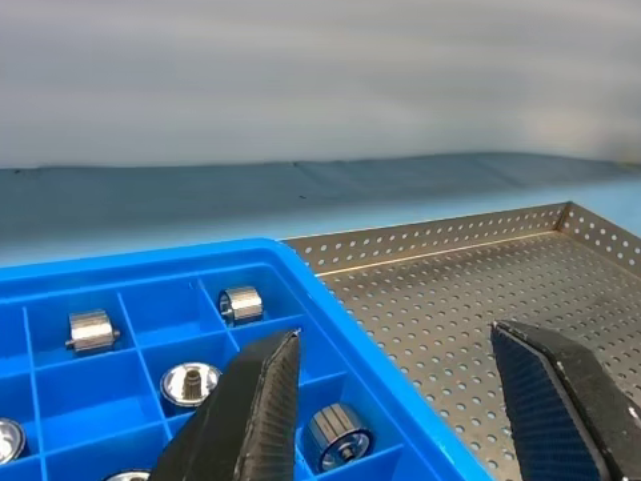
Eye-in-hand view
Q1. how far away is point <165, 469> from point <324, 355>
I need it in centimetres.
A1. about 26.2 cm

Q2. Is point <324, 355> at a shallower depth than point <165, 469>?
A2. no

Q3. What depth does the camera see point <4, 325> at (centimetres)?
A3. about 31.6 cm

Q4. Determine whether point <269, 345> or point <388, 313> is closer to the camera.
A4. point <269, 345>

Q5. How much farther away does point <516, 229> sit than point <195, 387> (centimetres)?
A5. about 31.2 cm

